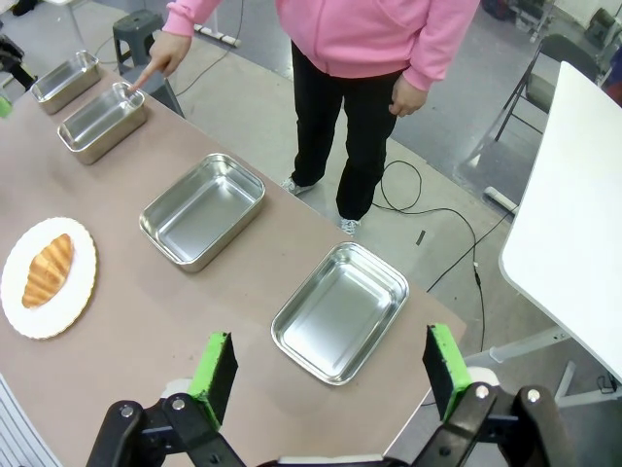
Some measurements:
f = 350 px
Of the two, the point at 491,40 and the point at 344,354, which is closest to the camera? Going with the point at 344,354.
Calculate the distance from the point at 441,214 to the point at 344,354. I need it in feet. Best guess: 4.6 feet.
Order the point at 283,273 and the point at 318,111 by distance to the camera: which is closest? Going with the point at 283,273.
